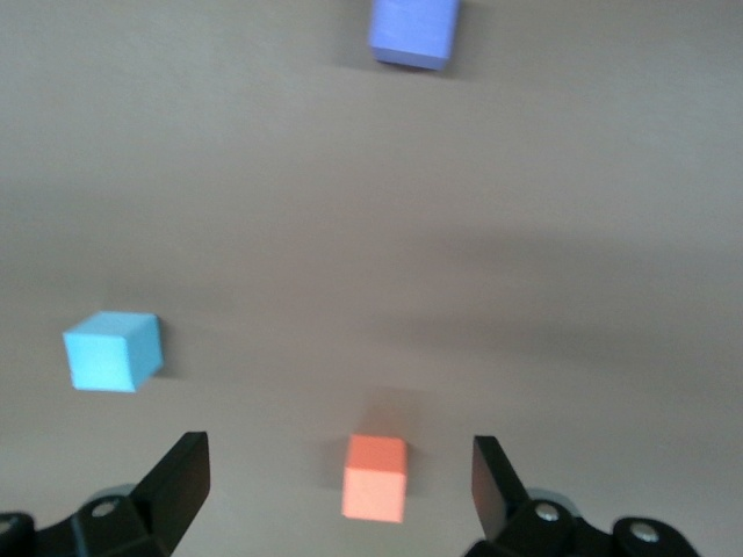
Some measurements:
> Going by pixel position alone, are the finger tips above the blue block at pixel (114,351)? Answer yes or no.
No.
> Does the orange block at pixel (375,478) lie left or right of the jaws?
Easy: right.
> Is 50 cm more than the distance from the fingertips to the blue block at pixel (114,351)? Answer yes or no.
Yes
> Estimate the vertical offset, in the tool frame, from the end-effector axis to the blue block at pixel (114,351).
Move the gripper 4.0 cm down.
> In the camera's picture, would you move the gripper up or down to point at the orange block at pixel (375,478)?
Down, in the camera frame.
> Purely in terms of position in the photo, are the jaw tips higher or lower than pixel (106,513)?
The jaw tips are higher in the photo.
